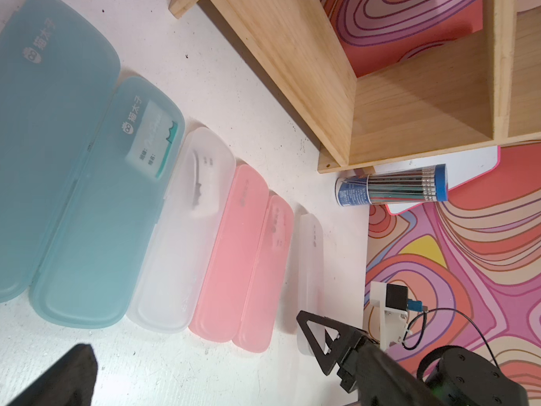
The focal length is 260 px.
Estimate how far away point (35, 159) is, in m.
0.186
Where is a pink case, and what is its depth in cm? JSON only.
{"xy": [216, 319], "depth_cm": 31.3}
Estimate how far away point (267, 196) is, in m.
0.395
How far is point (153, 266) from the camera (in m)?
0.258
